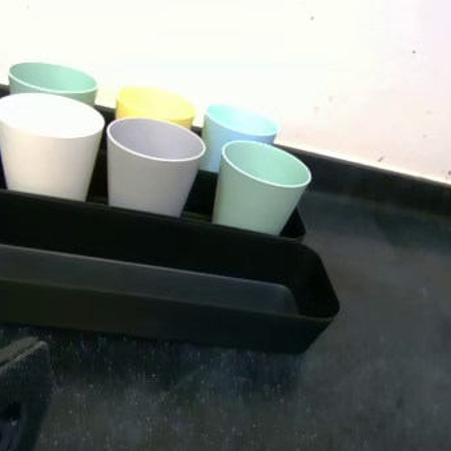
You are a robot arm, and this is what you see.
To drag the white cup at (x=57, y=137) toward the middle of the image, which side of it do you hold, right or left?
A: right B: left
A
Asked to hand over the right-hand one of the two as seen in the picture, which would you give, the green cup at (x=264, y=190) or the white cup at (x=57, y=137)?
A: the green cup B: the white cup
A
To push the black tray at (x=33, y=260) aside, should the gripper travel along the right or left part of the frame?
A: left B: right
A
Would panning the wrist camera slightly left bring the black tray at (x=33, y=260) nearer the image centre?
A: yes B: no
A
